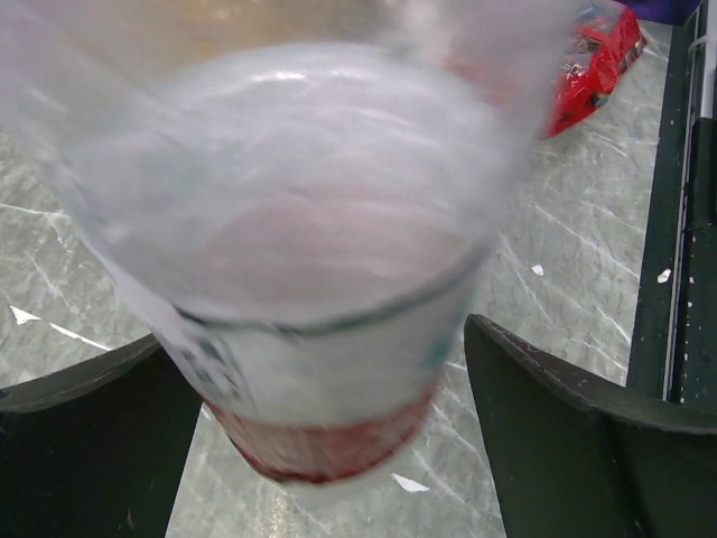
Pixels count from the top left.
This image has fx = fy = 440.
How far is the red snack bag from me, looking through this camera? 37.3 cm.
